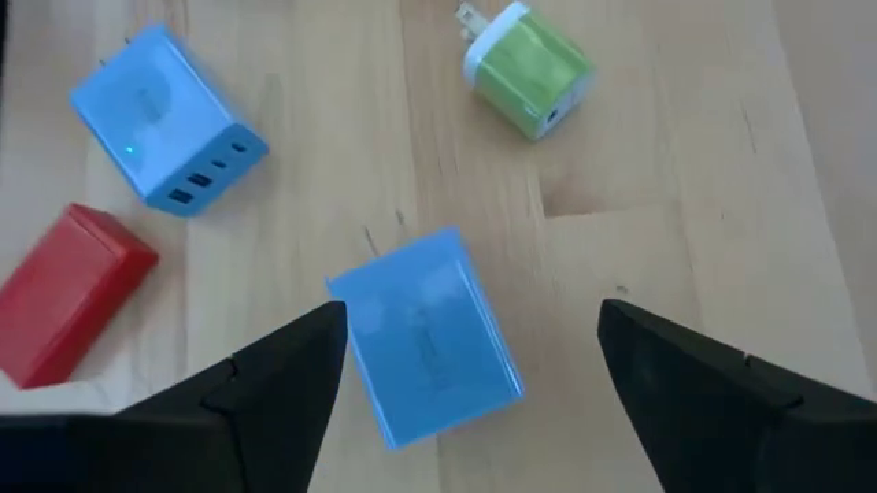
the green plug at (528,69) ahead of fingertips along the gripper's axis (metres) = 0.06
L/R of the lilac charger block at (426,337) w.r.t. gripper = left
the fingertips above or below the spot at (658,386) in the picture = above
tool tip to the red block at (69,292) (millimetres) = 158
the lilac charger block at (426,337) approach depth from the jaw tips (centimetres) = 2
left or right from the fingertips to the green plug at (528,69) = right
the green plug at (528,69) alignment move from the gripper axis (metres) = right by 0.02, up by 0.06
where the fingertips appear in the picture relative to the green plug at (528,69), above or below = below
